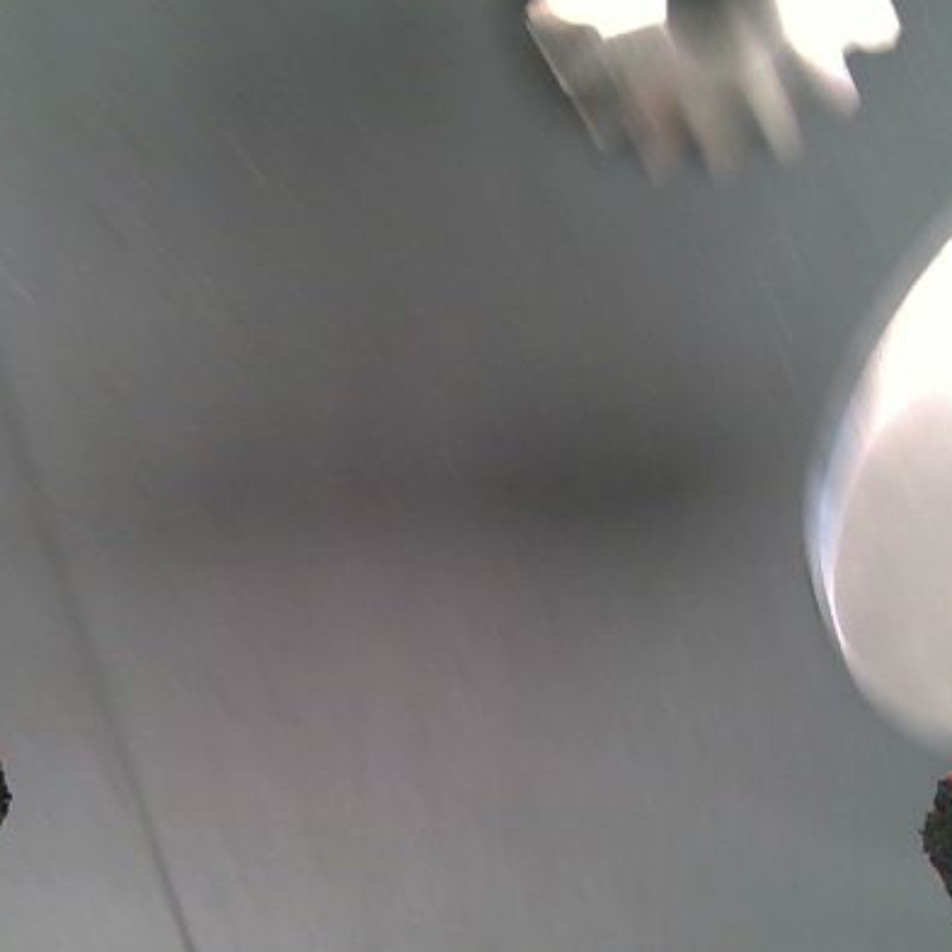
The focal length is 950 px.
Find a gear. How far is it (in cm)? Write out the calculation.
Location: (669, 61)
Edge pixels: (558, 77), (851, 77)
Size in pixels = 851 − 558 = 293 px
Physical size ≈ 4.2 cm
Distance from the camera = focal length × physical size ÷ size in pixels = 950 × 4.2 ÷ 293 = 13.6 cm
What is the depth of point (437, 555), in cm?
16.7
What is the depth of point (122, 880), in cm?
20.4
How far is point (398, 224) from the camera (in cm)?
13.7
